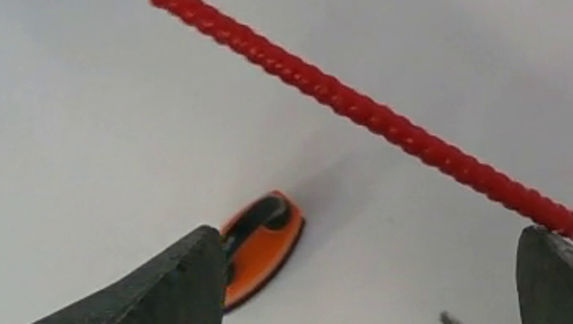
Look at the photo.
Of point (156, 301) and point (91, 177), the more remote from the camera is point (91, 177).
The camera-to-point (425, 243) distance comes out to 27.6 cm.
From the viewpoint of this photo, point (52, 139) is 28.6 cm away.
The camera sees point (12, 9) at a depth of 29.9 cm.
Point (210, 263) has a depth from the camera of 13.5 cm.
